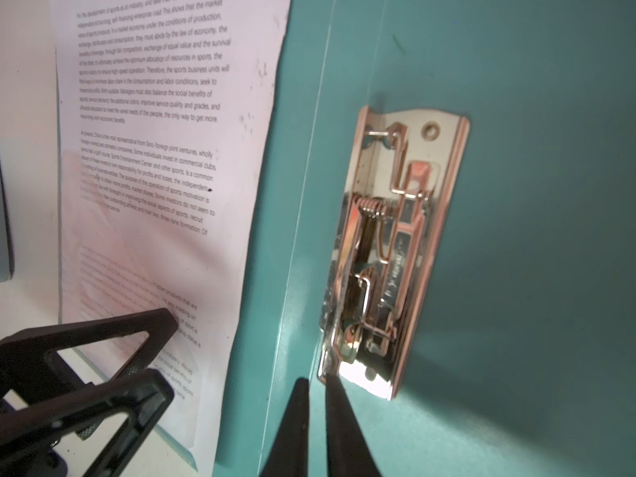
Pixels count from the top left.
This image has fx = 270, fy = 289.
Looking through the camera, the shiny metal clip seen at column 394, row 247 is about 10 centimeters away.
The straight-line distance between the point at column 172, row 385 and the shiny metal clip seen at column 394, row 247 is 17 centimeters.
In camera coordinates, the point at column 207, row 394 has a depth of 16 centimeters.
The camera sees the point at column 182, row 332 at a depth of 16 centimeters.
The Euclidean distance from the point at column 583, row 463 to the point at column 182, row 332 measures 18 centimeters.
Relative to the camera, the point at column 583, row 463 sits at a depth of 8 centimeters.
The z-distance from the camera to the point at column 36, row 308 is 27 centimeters.
How much farther the point at column 172, row 385 is than the point at column 348, row 277 from the camera: 7 centimeters.
